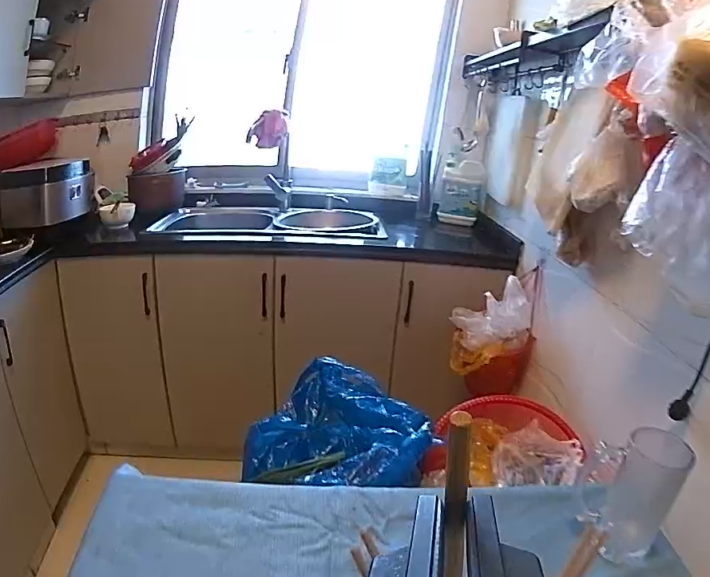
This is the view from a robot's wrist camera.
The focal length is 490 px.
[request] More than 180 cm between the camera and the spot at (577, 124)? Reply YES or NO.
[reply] NO.
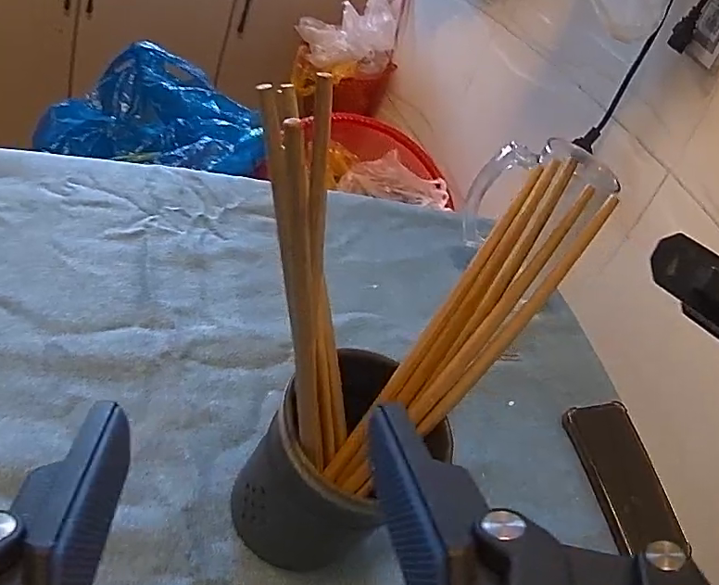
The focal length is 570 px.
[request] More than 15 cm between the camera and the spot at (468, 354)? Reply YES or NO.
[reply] YES.
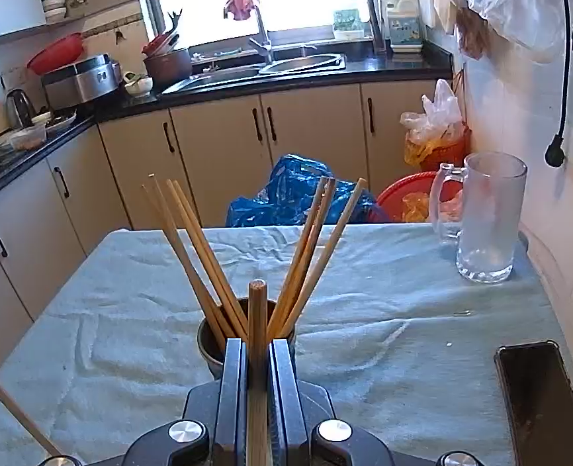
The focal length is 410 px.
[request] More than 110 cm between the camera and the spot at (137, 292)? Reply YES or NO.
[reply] NO.
